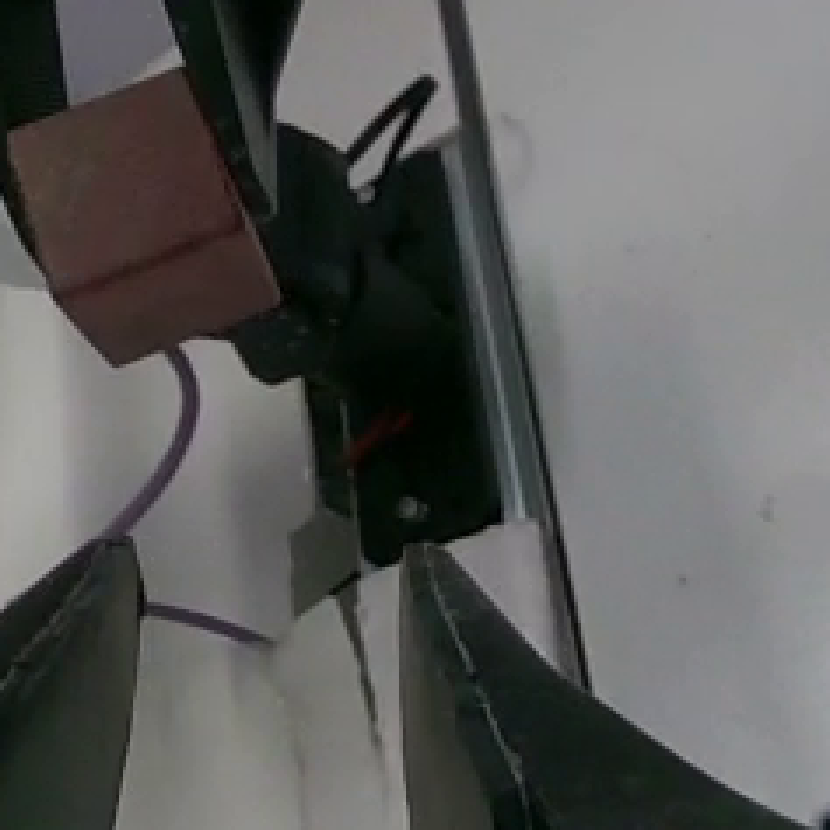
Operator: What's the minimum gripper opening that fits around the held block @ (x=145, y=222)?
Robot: Best guess: 3.1 centimetres.
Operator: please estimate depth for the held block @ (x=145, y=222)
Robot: Roughly 20.0 centimetres.
